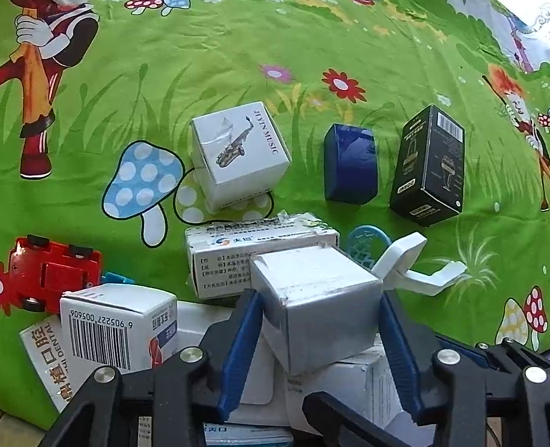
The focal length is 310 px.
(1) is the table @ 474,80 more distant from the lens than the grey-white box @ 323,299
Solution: Yep
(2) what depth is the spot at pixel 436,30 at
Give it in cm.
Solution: 32.3 centimetres
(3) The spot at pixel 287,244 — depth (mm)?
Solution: 147 millimetres
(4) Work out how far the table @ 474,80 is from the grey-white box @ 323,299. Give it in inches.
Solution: 15.2 inches
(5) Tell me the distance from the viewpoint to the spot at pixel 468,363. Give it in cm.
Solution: 6.7 centimetres
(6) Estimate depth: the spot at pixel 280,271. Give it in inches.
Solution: 4.8 inches
